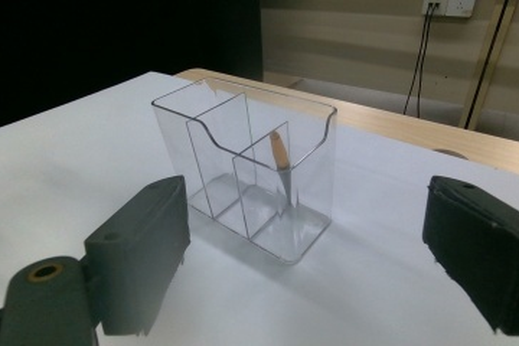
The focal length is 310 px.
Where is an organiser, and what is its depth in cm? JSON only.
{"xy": [251, 133], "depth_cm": 26.8}
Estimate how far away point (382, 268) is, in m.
0.217
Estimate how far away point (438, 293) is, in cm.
19.9
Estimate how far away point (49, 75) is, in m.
1.034
